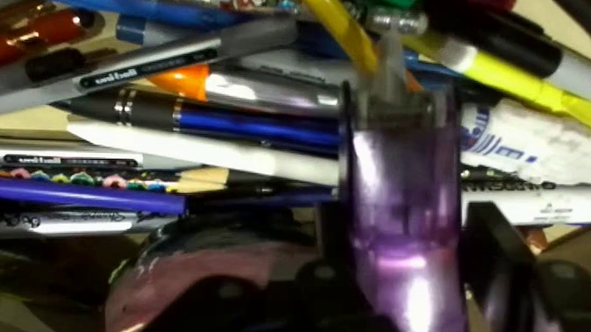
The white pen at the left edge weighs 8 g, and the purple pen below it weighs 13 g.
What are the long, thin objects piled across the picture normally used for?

Writing or drawing

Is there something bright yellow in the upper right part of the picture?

Yes, there is.

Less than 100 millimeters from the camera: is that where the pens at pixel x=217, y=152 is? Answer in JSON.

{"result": false}

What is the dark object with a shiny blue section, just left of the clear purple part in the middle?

A pen

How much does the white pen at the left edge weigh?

8 g

